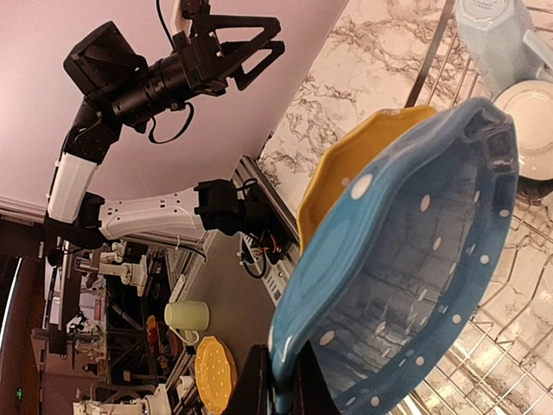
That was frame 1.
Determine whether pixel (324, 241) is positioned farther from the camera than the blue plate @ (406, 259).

Nope.

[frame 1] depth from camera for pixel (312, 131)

Roughly 55 cm.

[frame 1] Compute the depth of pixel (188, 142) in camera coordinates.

Roughly 68 cm.

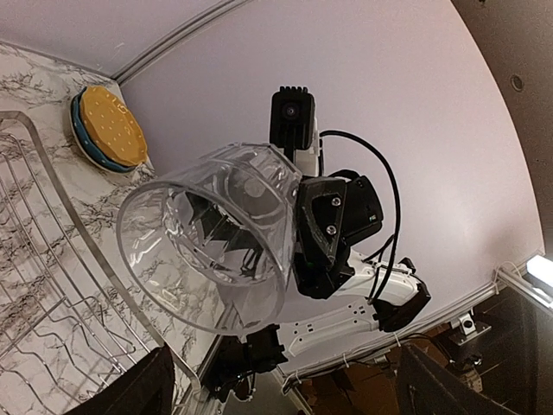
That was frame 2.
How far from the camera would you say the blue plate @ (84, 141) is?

Roughly 41 cm.

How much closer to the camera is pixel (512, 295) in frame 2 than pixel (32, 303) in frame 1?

263 cm.

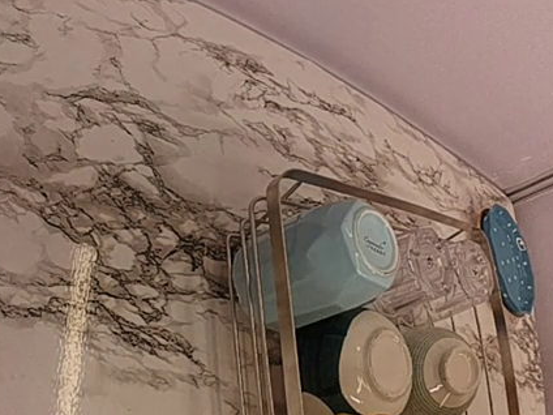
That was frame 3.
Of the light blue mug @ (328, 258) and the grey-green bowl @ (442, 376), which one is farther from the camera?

The grey-green bowl.

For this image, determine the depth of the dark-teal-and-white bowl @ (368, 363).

Roughly 31 cm.

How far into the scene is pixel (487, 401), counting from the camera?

Roughly 55 cm.

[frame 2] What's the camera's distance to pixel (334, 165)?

Roughly 70 cm.

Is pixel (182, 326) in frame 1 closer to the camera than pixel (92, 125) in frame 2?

Nope.

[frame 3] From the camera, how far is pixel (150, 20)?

Roughly 44 cm.

